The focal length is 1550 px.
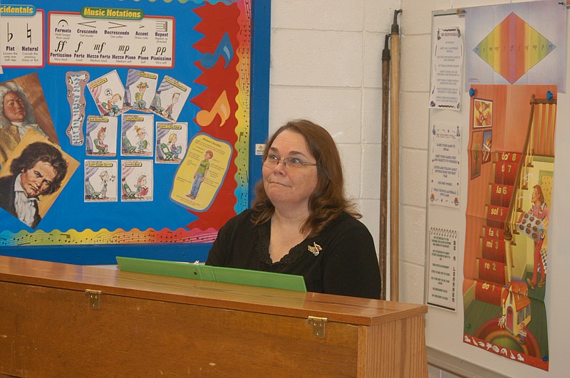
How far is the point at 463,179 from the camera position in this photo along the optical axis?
5547 mm

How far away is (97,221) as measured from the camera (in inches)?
232

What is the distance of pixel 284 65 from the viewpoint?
20.5 feet

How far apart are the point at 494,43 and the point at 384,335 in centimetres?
263

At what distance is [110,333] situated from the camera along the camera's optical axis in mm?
3191

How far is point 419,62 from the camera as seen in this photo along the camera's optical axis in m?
6.14

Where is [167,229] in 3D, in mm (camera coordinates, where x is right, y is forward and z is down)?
(-461, 6078, 160)

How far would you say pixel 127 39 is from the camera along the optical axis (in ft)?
19.1

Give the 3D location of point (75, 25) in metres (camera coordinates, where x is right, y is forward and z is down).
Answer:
(-0.77, 5.71, -0.61)

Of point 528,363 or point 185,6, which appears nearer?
point 528,363

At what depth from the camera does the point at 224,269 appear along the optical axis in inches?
129

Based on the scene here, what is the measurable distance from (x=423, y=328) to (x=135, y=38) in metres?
3.11

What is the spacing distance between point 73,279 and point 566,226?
1.83 m

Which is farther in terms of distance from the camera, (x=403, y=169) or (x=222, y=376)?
(x=403, y=169)

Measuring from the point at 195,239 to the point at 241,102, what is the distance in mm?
573

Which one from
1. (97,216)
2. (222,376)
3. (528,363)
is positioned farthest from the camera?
(97,216)

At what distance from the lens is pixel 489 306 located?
17.4ft

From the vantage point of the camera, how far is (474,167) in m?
5.45

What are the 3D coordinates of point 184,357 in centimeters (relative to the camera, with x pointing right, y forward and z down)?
(-20, 303, 33)

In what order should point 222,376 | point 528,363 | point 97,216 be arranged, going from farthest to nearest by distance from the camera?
point 97,216 > point 528,363 > point 222,376

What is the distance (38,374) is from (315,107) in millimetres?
3211

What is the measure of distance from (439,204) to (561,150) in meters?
1.20

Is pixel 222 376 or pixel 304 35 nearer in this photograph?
pixel 222 376
